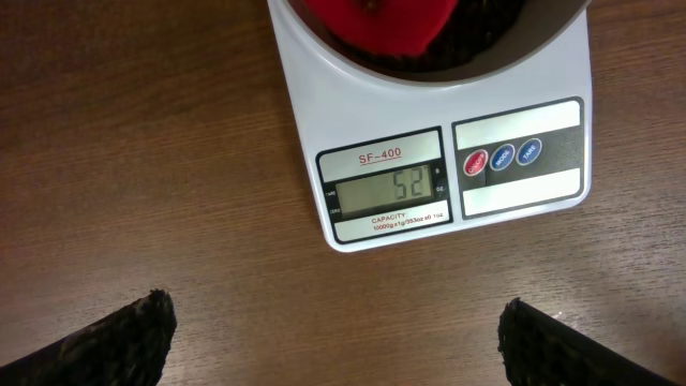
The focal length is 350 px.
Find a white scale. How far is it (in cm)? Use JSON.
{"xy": [446, 157], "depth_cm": 18.8}
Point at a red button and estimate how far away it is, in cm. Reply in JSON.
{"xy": [477, 159], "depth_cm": 18.8}
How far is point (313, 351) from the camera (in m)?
0.23
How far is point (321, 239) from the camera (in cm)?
21.9
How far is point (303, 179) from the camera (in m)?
0.21
